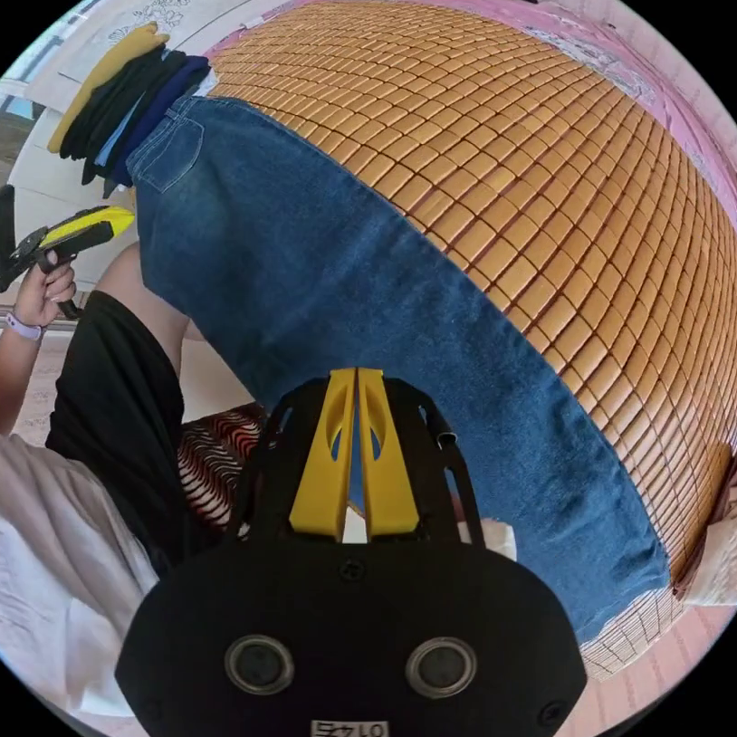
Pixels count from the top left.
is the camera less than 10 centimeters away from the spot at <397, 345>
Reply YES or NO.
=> NO
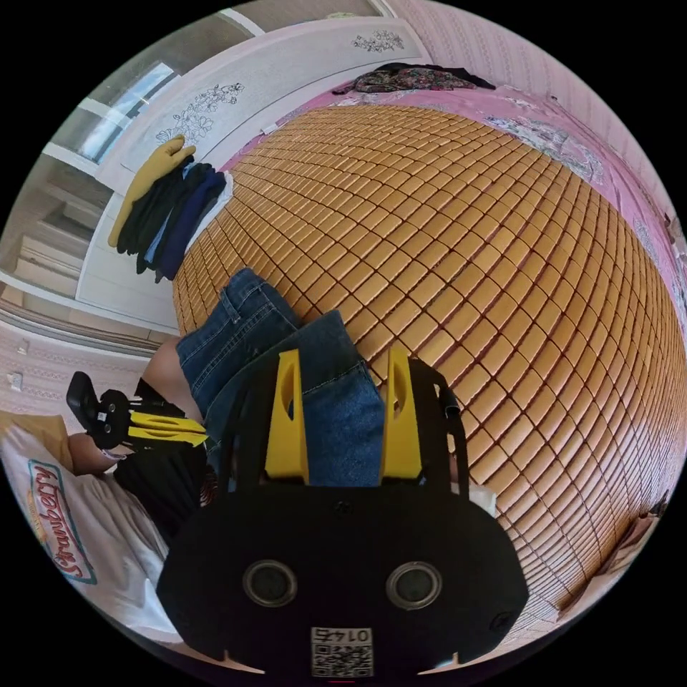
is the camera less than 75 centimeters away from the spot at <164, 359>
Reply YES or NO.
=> YES
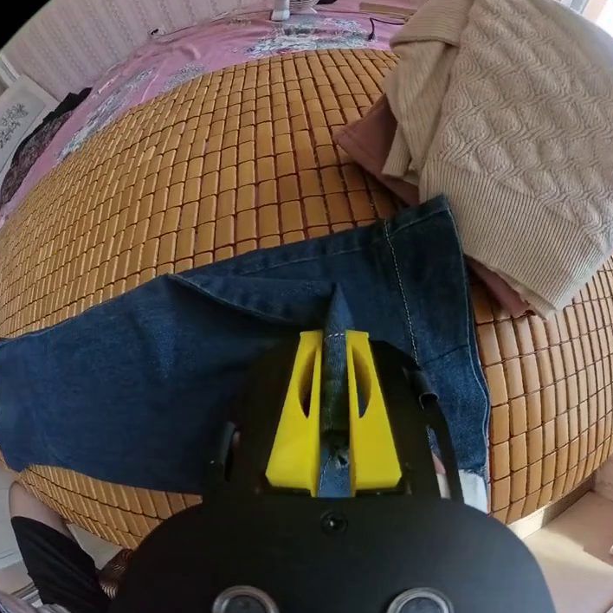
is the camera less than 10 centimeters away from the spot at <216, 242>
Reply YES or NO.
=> NO
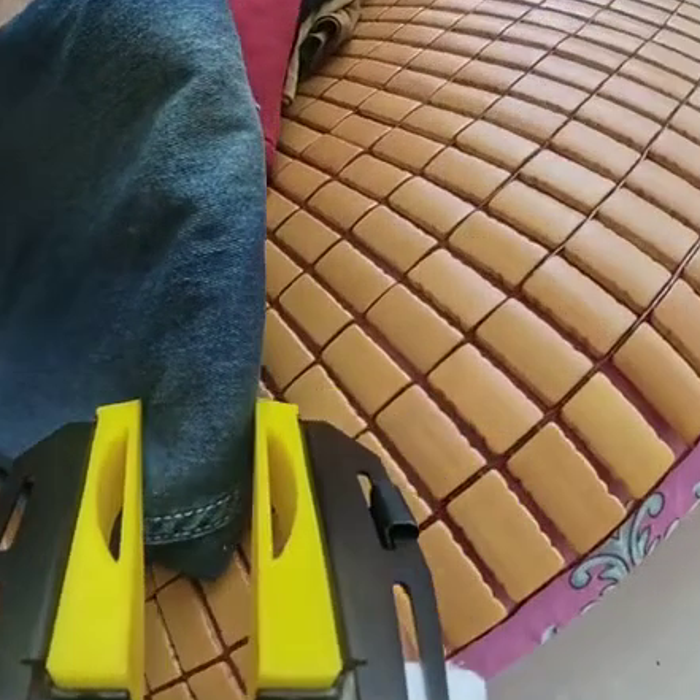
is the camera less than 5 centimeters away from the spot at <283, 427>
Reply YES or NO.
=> NO
